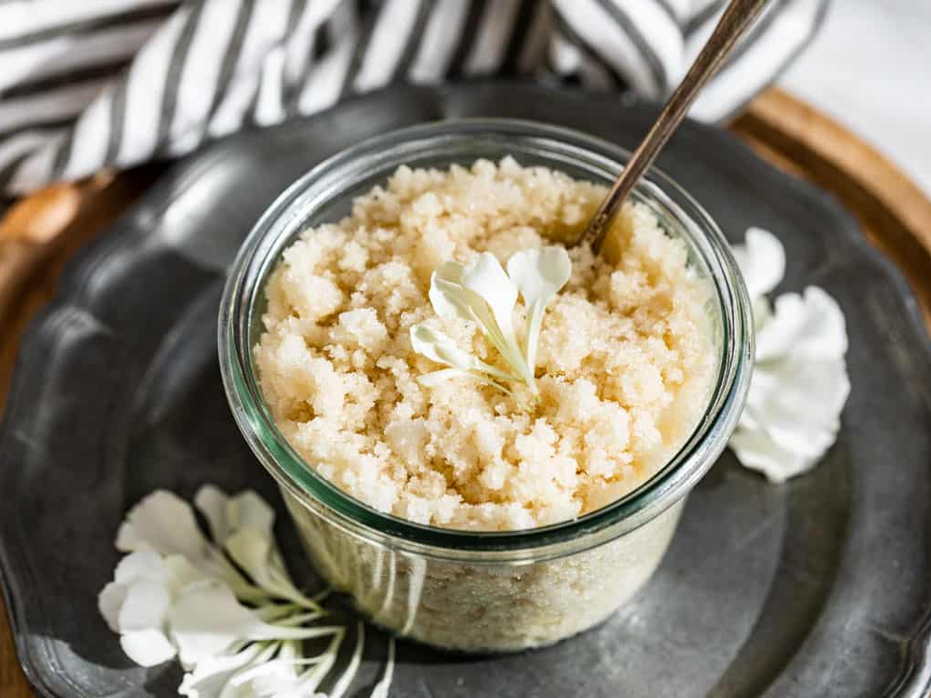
[request] Work out how far the white flower at x=790, y=367 is from the camera's viewpoint. (in centimetres)
[reply] Its depth is about 36.4 centimetres.
[request] Straight-line distance, the white flower at x=790, y=367 to the clear glass jar rim at x=445, y=537, in centimetres?
[reply] I'd say 10.6 centimetres.
[request] Estimate the distance from the camera to the clear glass jar rim at x=445, y=537. (in centimetres)
[reply] The camera is 28.9 centimetres from the clear glass jar rim at x=445, y=537.
[request] I'd like to know which is nearer the camera: the spot at x=364, y=112 or the spot at x=846, y=575.
[reply] The spot at x=846, y=575 is in front.
[request] Need the farther of the spot at x=106, y=562 and the spot at x=35, y=198 from the camera.
[reply] The spot at x=35, y=198, by depth.
